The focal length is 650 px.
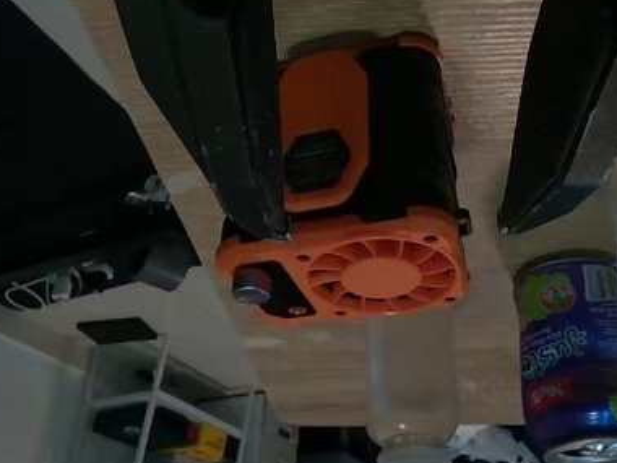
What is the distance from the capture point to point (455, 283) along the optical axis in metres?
0.189

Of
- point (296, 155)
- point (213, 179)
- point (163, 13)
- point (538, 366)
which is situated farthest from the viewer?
point (538, 366)

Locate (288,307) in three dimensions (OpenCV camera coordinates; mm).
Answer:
(-6, 25, 204)

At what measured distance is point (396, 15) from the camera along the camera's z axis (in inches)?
7.77

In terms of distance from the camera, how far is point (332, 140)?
0.607ft

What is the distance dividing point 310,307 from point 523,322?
0.138 meters

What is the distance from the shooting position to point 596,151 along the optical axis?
0.079 meters

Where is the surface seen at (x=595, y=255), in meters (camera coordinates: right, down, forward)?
(0.136, 0.012, 0.301)

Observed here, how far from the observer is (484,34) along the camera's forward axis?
0.200m

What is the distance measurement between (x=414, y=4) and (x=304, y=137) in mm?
50

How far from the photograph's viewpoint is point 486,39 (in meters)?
0.201

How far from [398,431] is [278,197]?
0.627ft

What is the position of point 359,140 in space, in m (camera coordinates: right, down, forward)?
(0.014, -0.025, 0.182)

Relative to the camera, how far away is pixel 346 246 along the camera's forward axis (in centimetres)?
17.9

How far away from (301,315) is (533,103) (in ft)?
0.421

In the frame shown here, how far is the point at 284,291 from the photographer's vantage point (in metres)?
0.197

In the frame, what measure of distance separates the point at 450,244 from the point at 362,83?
0.056 meters

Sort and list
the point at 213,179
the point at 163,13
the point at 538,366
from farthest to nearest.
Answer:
the point at 538,366 → the point at 213,179 → the point at 163,13

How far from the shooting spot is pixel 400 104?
18.8 centimetres

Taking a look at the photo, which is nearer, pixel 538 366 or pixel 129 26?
pixel 129 26

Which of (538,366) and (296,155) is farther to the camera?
(538,366)

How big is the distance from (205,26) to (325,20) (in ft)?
0.466

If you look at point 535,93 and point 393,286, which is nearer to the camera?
point 535,93
